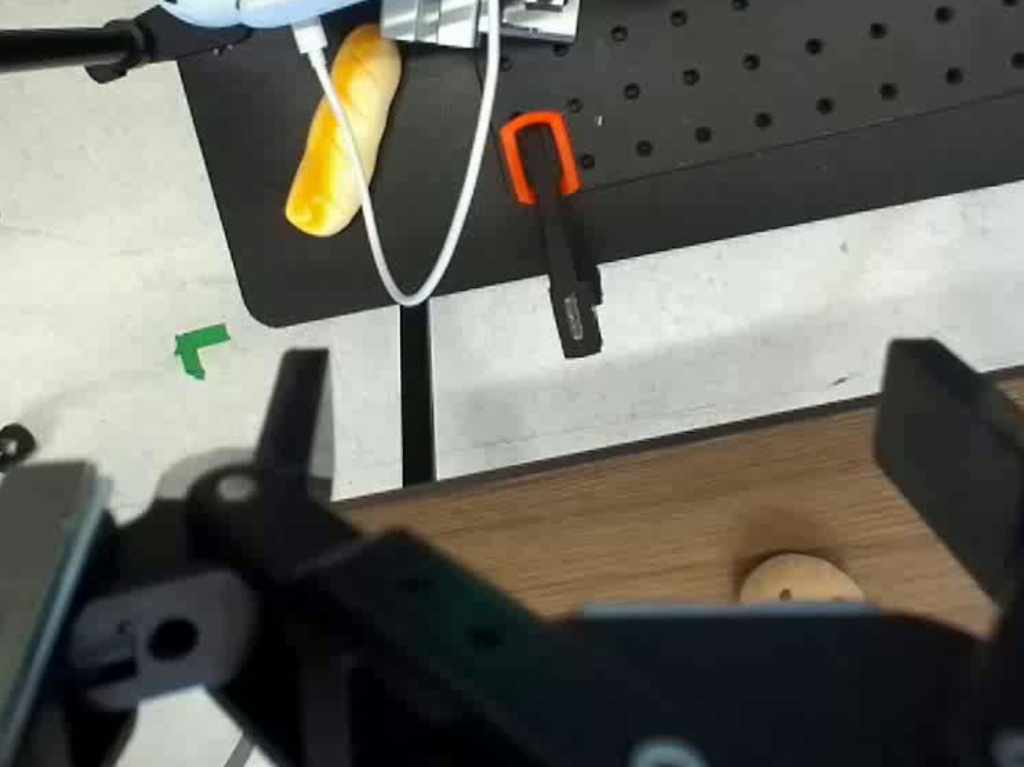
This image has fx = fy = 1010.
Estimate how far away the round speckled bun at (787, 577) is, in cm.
47.3
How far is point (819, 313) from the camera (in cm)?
124.1
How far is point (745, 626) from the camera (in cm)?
9.4
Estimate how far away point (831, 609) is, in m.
0.098
